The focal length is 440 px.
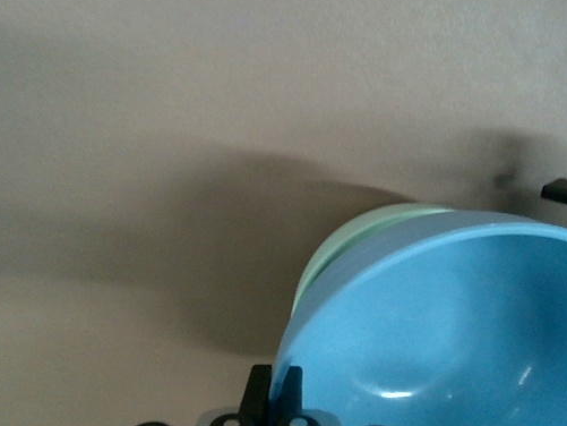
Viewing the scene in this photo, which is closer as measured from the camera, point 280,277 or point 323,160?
point 323,160

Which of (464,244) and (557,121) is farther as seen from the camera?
(557,121)

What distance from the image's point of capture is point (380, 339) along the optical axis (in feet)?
0.608

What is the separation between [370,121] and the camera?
24.2cm

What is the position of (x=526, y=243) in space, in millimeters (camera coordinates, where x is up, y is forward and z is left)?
(-11, 155, -89)

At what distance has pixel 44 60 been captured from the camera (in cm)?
22.1

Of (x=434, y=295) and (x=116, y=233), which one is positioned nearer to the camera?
(x=434, y=295)

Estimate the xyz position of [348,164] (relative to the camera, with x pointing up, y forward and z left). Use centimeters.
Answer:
(2.7, 24.9, -3.7)

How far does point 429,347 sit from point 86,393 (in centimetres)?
23.0

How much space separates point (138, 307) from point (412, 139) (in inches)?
7.55

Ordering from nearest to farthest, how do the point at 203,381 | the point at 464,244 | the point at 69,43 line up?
1. the point at 464,244
2. the point at 69,43
3. the point at 203,381

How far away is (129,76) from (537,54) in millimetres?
215

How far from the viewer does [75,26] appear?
0.713ft

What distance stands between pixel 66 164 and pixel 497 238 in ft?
0.700

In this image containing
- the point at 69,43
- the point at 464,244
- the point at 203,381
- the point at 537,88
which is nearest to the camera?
the point at 464,244

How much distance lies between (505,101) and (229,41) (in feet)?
0.505

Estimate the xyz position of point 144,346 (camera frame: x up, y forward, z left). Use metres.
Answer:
(-0.086, 0.281, 0.090)

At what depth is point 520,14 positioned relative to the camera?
0.228m

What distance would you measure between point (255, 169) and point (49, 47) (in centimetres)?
11.5

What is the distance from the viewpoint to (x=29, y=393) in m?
0.287

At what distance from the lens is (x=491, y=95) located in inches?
9.52

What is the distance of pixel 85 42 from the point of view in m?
0.220

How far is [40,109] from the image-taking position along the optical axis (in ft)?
0.750
